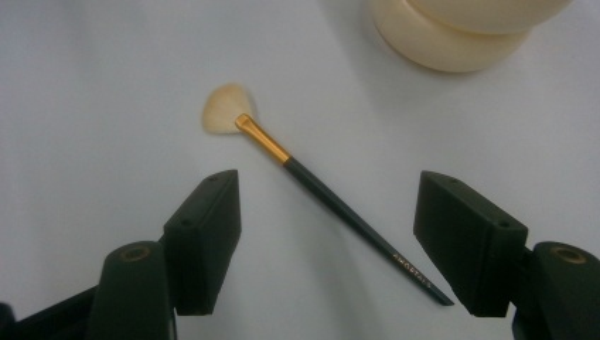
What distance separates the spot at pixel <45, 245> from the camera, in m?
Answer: 0.145 metres
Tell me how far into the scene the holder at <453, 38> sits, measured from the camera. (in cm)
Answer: 16.1 centimetres
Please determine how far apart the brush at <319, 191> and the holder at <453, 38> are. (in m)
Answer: 0.107 metres
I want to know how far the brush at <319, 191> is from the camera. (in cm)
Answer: 16.1 centimetres
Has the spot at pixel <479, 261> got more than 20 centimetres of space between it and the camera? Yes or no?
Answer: No
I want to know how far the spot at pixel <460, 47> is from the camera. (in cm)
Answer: 16.5 centimetres
